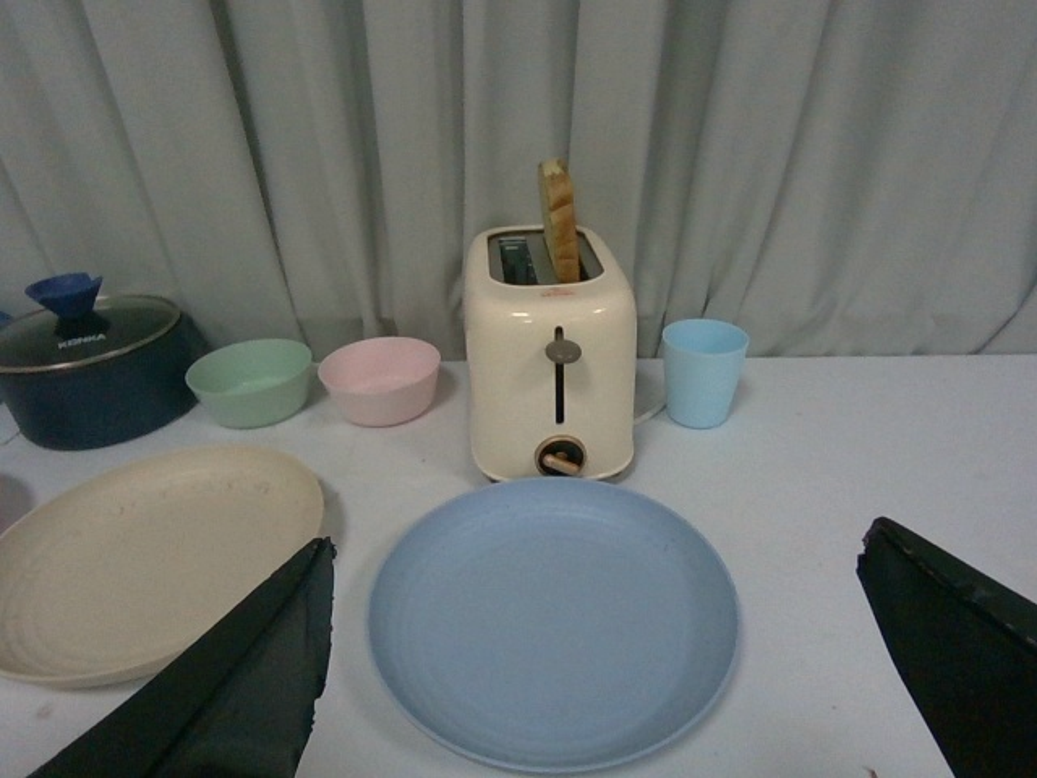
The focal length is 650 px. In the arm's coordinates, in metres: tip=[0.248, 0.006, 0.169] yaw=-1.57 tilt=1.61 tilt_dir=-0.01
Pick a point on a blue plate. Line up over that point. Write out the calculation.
Blue plate: at (551, 616)
Going straight down, the gripper lands: below the picture
Offset right in the picture ≈ 0.006 m
Offset up in the picture ≈ 0.220 m
Picture right, in the arm's axes = (cos(yaw), sin(yaw)) = (cos(-1.57), sin(-1.57)) = (0.001, -1.000)
Picture up, in the arm's axes = (-sin(yaw), cos(yaw)) = (1.000, 0.001)
Move = offset right × picture right + offset up × picture up = 0.006 × (0.001, -1.000) + 0.220 × (1.000, 0.001) = (0.220, -0.006) m
New position = tip + move = (0.248, 0.006) + (0.220, -0.006) = (0.468, 0.000) m
Length of the move = √(0.220² + (-0.006)²) = 0.220 m
Already lined up (within 0.02 m)? 0.220 ≥ 0.02, so no
